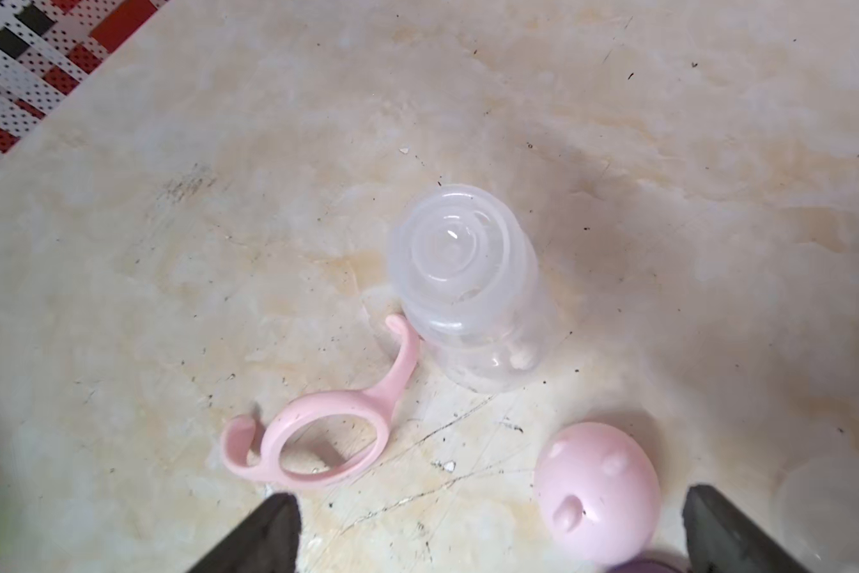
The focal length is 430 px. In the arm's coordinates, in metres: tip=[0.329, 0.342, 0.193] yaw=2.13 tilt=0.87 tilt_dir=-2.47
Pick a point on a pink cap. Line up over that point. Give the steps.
Pink cap: at (594, 476)
Going straight down, the gripper lands at: (524, 496)
Offset right in the image ≈ 0.037 m
Offset up in the image ≈ 0.011 m
Image right, in the arm's axes = (cos(yaw), sin(yaw)) = (cos(2.13), sin(2.13)) = (-0.531, 0.848)
Image up, in the arm's axes = (-sin(yaw), cos(yaw)) = (-0.848, -0.531)
Move = offset right × image right + offset up × image up = 0.037 × (-0.531, 0.848) + 0.011 × (-0.848, -0.531) = (-0.029, 0.026) m
Target = tip + move = (0.329, 0.342) + (-0.029, 0.026) = (0.300, 0.368) m
Distance to move = √((-0.029)² + 0.026²) = 0.039 m
Lined up to begin with (within 0.02 m)? 0.039 ≥ 0.02, so no
